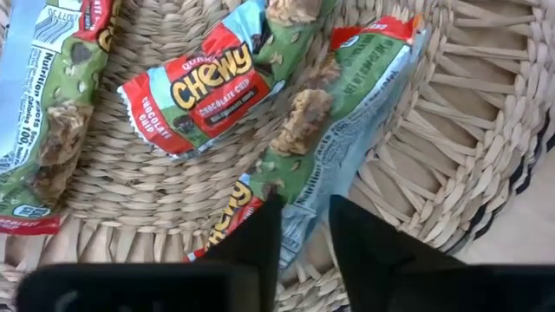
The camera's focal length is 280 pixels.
What is the distance between the camera and the spot at 69,117? Roughly is fine.
Answer:
4 inches
What's the range from the camera to the spot at 490,263? Roughly is fine.
Answer:
5 inches
Estimate the depth separation of the spot at 145,192 relative to the spot at 114,268. Roughly is fine.
Answer:
4 inches
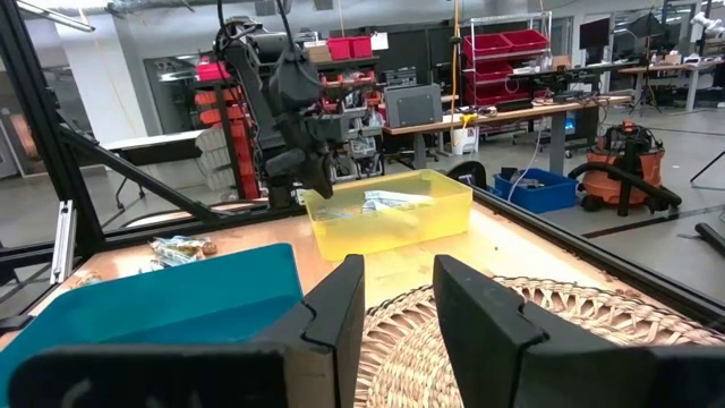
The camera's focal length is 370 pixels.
What is the distance between the camera and the spot at 459,188? Roughly is fine.
Answer:
24 inches
What's the range from the camera to the spot at 500,252? Roughly is fine.
Answer:
20 inches
Estimate the depth separation of the spot at 395,62 relative to the spot at 261,356. Roughly is fine.
Answer:
183 inches
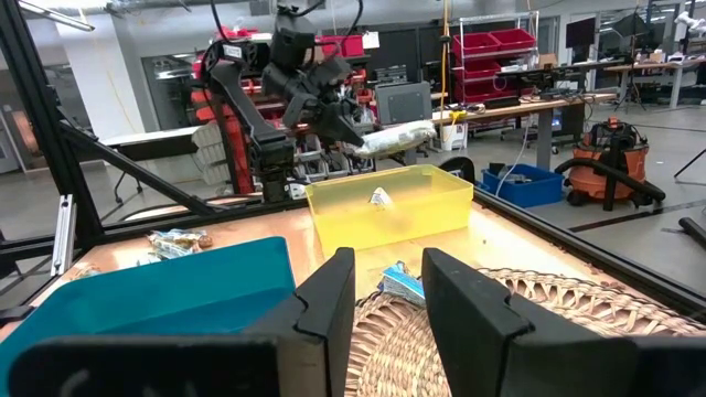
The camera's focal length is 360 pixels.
What is the distance between the camera and the spot at 100,53? Roughly is fine.
Answer:
162 inches
What's the range from the camera to the spot at 493,189? Roughly is fine.
Answer:
120 inches
Estimate the depth separation of the spot at 660,195 relative to the spot at 651,246. Roughly is fine.
Answer:
19 inches
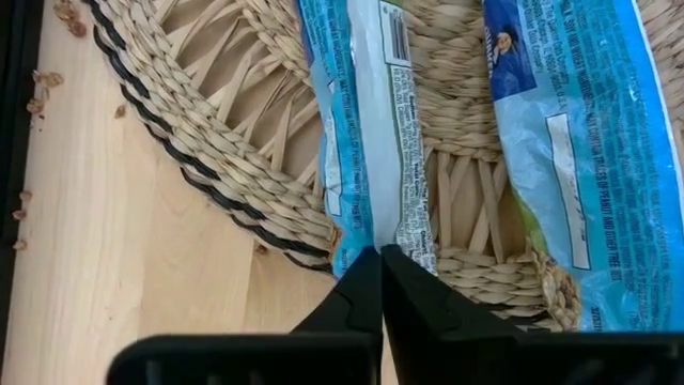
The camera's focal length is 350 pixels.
What is the distance between the camera and the spot at 390,120? Roughly is fine.
Answer:
4 inches
What's the range from the camera to the spot at 360,197? Roughly is fine.
Answer:
4 inches
Estimate the depth separation of the spot at 53,112 relative to the spot at 419,282. Roughly is fine.
Answer:
3 inches
